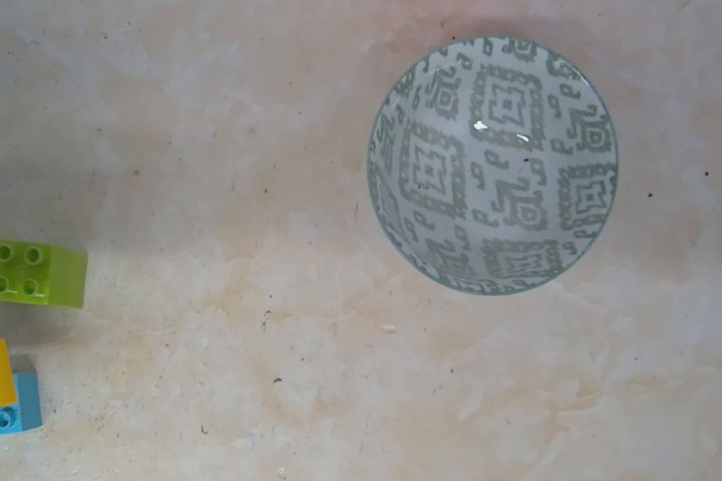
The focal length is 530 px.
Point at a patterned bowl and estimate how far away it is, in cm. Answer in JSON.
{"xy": [494, 139], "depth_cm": 28.3}
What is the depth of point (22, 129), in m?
0.321
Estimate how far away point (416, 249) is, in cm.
26.1
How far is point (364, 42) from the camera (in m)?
0.306
